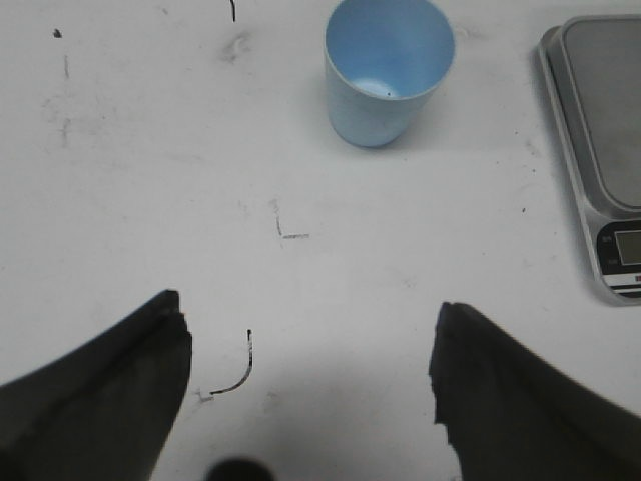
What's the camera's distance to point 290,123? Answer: 34.9 centimeters
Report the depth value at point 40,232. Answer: 31.3 centimeters
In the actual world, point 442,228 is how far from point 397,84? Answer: 10.9 centimeters
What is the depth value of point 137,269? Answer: 31.0 centimeters
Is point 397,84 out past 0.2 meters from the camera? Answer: yes
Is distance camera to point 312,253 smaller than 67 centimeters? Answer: yes
